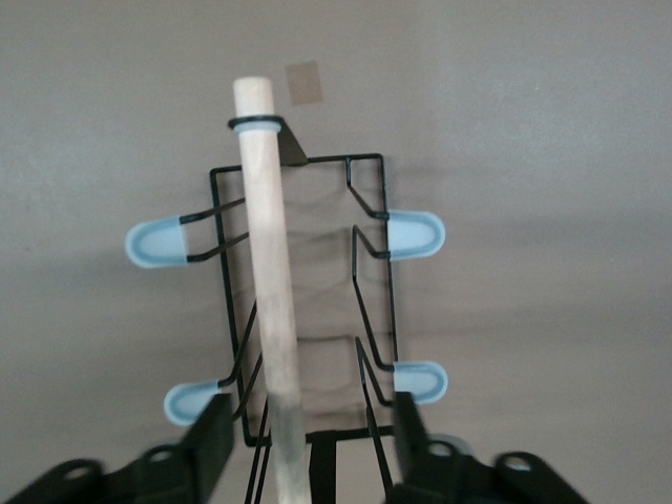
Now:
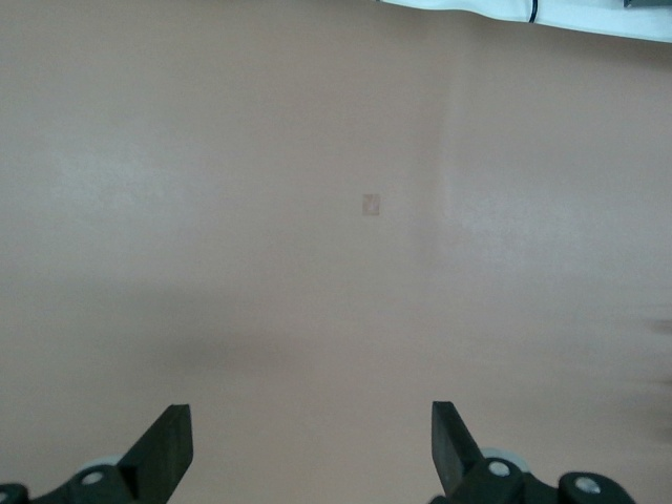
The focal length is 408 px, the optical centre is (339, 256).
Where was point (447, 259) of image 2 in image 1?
[461, 158]
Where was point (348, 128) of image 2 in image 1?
out of view
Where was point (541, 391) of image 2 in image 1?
[651, 350]
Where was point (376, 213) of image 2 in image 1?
[317, 98]
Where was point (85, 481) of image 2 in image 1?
on the gripper
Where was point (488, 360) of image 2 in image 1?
[557, 318]
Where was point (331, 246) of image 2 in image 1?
hidden
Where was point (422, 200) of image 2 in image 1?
[397, 54]
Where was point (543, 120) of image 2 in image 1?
out of view
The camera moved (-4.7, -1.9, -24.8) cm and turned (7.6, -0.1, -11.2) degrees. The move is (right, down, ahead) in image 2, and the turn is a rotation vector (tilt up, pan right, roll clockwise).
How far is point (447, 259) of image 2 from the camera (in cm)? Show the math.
Same point in image 1: (461, 158)
Lens distortion: small
Corrected for the turn = (461, 158) rotated by (-7.6, 0.1, 11.2) degrees = (471, 238)
Disparity in x = 471 - 447 = 24 px
Pixels from centre = 471 - 339 = 132 px
Depth = (focal length * move right - pixels from centre * move ahead) / disparity = (408 * (-4.7) - 132 * (-24.8)) / 24 = (-1917.6 - (-3273.6)) / 24 = 1356 / 24 = 56.5 cm
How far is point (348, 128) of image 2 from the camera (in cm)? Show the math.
Same point in image 1: out of view, so can't triangulate
Depth by eye ~ 56.2 cm
